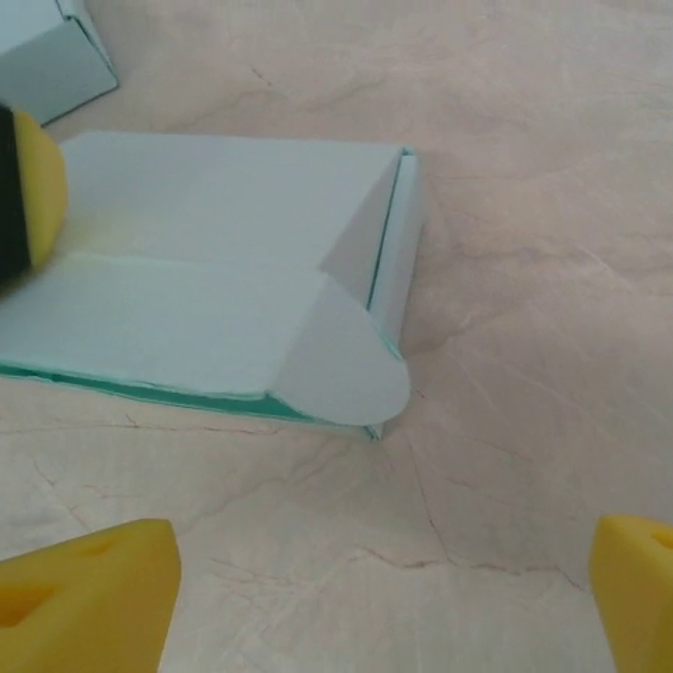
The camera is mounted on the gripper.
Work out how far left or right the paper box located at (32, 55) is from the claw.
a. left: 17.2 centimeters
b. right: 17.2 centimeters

a

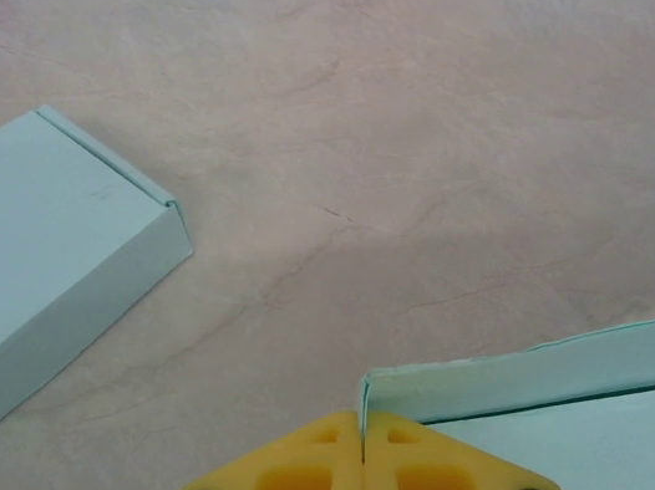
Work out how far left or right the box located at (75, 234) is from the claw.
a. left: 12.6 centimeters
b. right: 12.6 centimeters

a

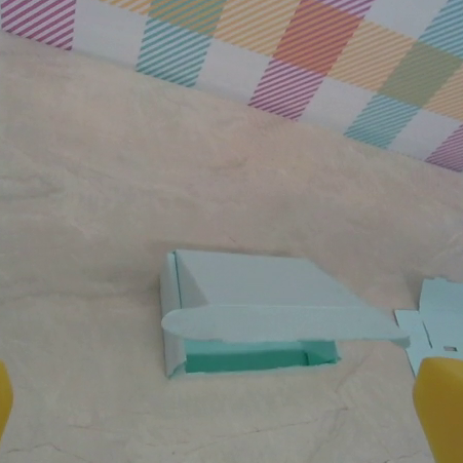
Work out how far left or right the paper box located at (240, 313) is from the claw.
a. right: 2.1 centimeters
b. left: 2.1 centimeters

a

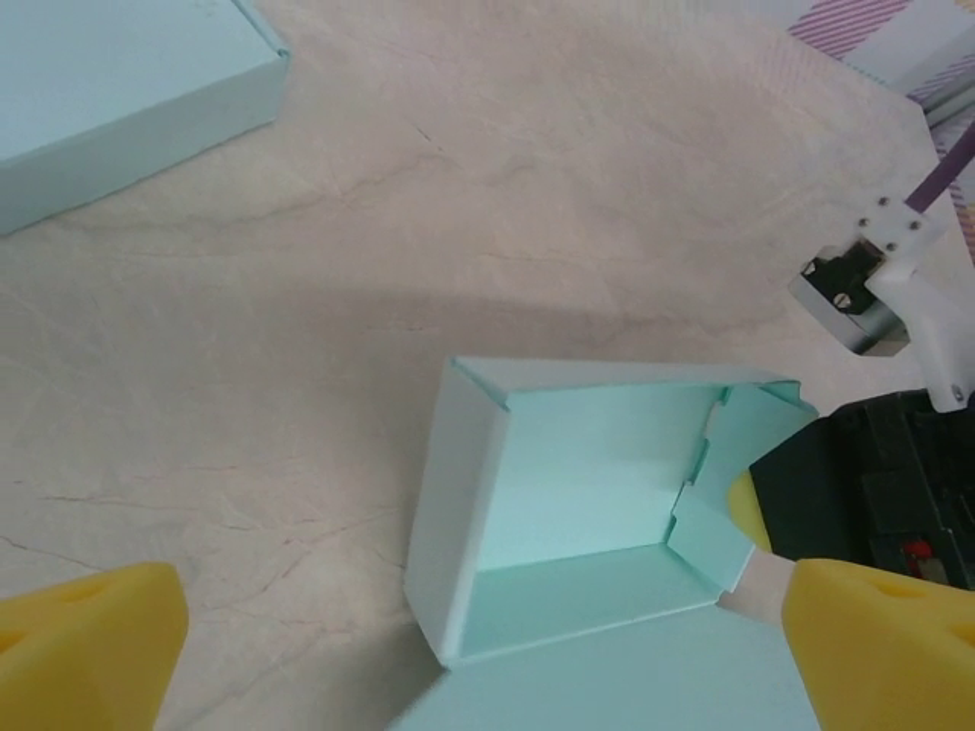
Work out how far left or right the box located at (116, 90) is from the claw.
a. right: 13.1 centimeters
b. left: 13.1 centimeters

b

